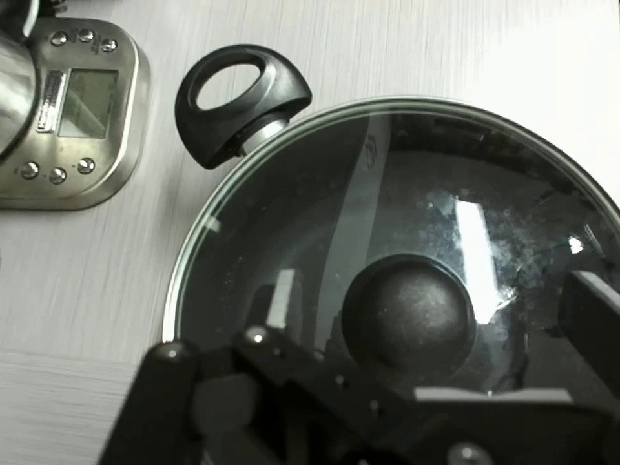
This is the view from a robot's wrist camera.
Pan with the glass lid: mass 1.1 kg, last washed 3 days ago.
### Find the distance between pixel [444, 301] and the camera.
Measured from the camera, pixel [444, 301] is 21 cm away.

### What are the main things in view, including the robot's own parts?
Lidded pan, digital scale, tabletop, black gripper

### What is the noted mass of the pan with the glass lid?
1.1 kg

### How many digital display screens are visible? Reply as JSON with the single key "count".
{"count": 1}

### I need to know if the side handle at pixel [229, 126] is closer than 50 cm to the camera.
Yes.

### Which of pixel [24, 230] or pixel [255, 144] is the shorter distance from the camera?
Between pixel [24, 230] and pixel [255, 144], the one that comes first in depth is pixel [255, 144].

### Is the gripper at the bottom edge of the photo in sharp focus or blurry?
Somewhat blurry

